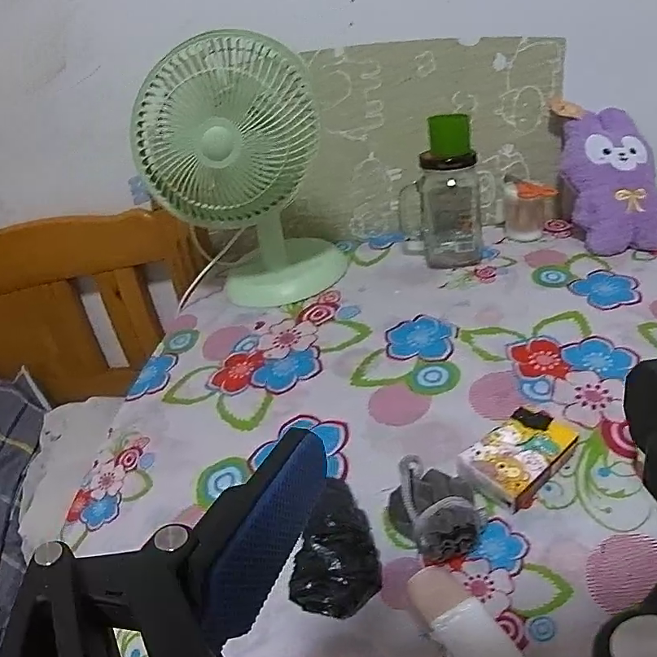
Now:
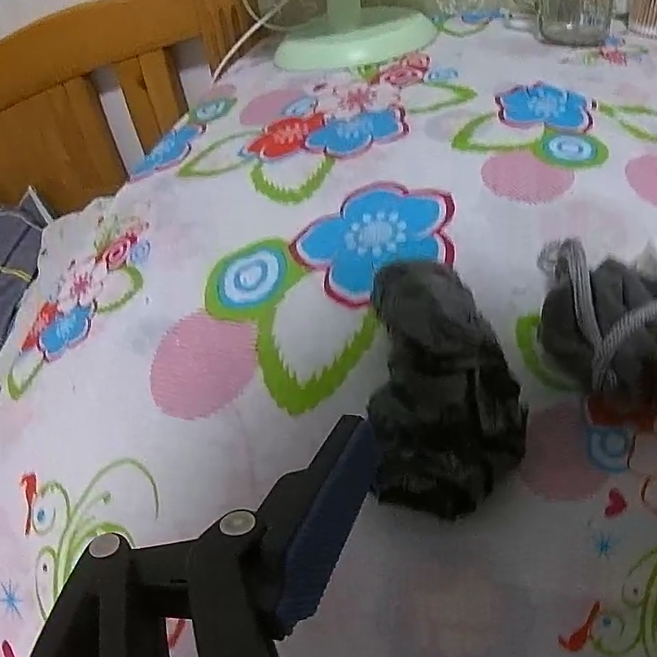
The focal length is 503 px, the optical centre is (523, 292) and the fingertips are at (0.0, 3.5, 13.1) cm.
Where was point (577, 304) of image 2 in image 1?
[404, 501]
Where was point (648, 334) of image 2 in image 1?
[436, 519]
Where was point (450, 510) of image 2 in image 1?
[336, 614]
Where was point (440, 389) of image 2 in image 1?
[326, 549]
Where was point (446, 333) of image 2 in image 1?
[328, 522]
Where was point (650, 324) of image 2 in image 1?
[438, 513]
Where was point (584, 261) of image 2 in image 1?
[407, 476]
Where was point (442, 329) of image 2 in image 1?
[326, 520]
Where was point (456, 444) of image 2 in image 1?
[335, 578]
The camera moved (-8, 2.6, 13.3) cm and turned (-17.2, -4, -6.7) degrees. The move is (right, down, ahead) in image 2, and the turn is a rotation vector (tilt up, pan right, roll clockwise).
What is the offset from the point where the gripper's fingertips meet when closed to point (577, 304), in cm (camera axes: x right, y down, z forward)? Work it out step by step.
In image 1: (404, 501)
Lens distortion: too large to triangulate
Depth by eye ≈ 17.6 cm
Right of the camera = (x - centre x) * depth / focal length = (577 - 523) * 17.6 / 503 = 1.9 cm
Down from the camera = (y - centre y) * depth / focal length = (304 - 292) * 17.6 / 503 = 0.4 cm
From the fingertips = (right, down, depth) - fingertips = (1.9, 0.4, 17.6) - (0.0, 3.5, 13.1) = (1.9, -3.1, 4.5) cm
Between the fingers? no
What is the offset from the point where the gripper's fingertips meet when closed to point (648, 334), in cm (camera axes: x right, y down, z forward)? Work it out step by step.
In image 1: (436, 519)
Lens distortion: too large to triangulate
Depth by eye ≈ 16.1 cm
Right of the camera = (x - centre x) * depth / focal length = (648 - 523) * 16.1 / 503 = 4.0 cm
Down from the camera = (y - centre y) * depth / focal length = (334 - 292) * 16.1 / 503 = 1.3 cm
From the fingertips = (right, down, depth) - fingertips = (4.0, 1.3, 16.1) - (0.0, 3.5, 13.1) = (4.0, -2.2, 3.0) cm
Between the fingers? no
